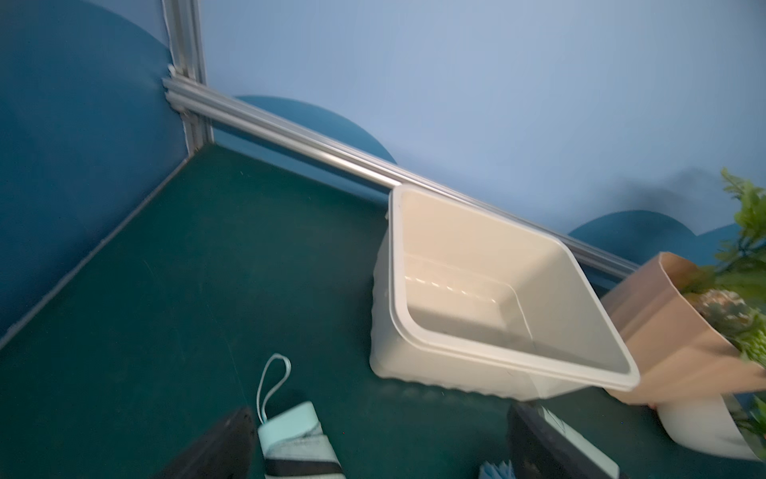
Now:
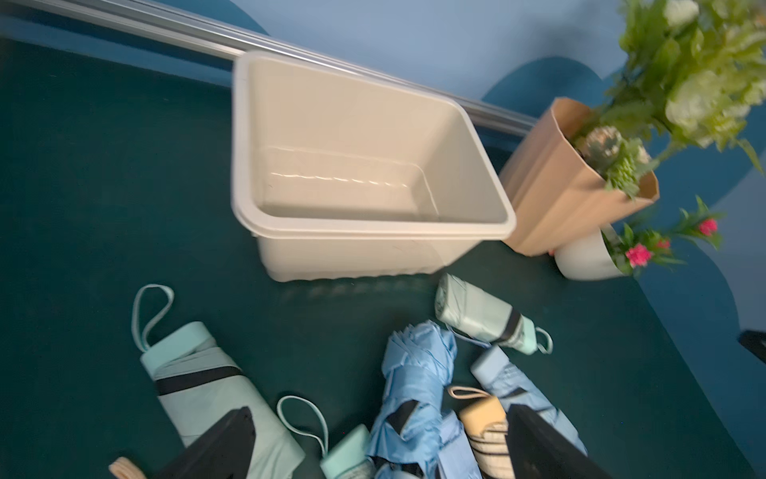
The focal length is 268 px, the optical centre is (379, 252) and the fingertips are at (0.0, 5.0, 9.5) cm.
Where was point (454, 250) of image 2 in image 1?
[558, 387]
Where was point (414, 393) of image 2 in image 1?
out of view
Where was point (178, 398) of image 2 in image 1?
out of view
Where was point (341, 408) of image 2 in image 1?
out of view
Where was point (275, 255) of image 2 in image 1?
[399, 356]
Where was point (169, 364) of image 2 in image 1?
[283, 443]
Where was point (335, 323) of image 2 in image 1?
[425, 435]
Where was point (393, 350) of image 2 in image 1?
out of view
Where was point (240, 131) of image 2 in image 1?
[397, 248]
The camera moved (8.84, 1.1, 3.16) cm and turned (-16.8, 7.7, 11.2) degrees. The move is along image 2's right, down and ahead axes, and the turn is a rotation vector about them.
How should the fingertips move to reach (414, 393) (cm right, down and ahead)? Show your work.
Match in image 1: out of view, so can't triangulate
Estimated depth ~ 25.3 cm
Right of the camera ~ 3.4 cm
Down from the camera ~ 12.4 cm
From the fingertips = (right, down, depth) - fingertips = (3.4, 12.4, 25.3) - (0.0, 5.0, 9.5) = (3.4, 7.4, 15.8) cm
Is that point where the fingertips would close? no
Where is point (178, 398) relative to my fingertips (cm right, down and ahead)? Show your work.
Match in image 1: out of view, so can't triangulate
Estimated depth ~ 21.9 cm
Right of the camera ~ -16.5 cm
Down from the camera ~ 11.2 cm
From the fingertips = (right, down, depth) - fingertips = (-16.5, 11.2, 21.9) - (0.0, 5.0, 9.5) = (-16.5, 6.2, 12.4) cm
Is that point where the fingertips would close? no
